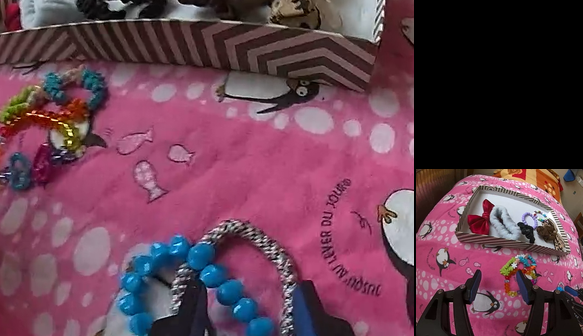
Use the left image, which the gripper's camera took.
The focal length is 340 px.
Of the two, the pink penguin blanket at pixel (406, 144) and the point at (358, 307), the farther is the pink penguin blanket at pixel (406, 144).
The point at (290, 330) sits 11.5 cm from the camera.
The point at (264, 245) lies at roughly 13.1 cm from the camera.
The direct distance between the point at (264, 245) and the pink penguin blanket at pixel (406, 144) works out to 8.5 cm.
